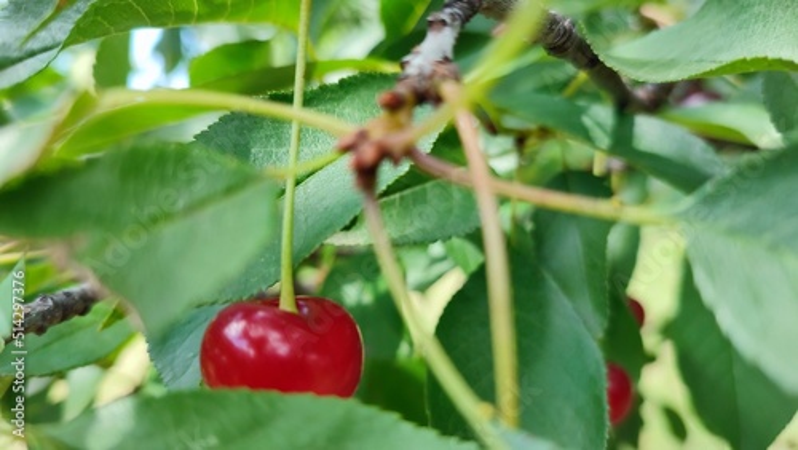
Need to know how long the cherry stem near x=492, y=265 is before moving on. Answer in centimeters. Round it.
4 centimeters.

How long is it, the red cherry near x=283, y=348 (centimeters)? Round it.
2 centimeters.

